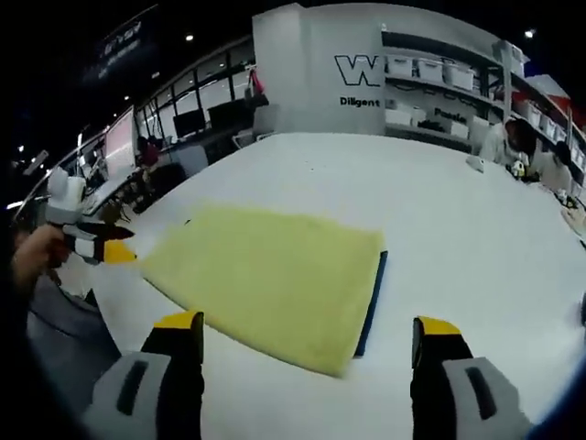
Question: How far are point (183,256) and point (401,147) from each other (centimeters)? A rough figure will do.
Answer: About 85 cm apart.

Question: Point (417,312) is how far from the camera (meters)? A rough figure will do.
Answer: Looks like 0.17 m.

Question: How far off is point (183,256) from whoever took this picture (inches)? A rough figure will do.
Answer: Its depth is about 11 in.

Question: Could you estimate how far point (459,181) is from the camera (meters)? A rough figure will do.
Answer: I'd say 0.42 m.

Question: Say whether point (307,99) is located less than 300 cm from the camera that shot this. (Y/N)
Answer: Y

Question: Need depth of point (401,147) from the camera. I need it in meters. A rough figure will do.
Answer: 0.70 m, roughly.

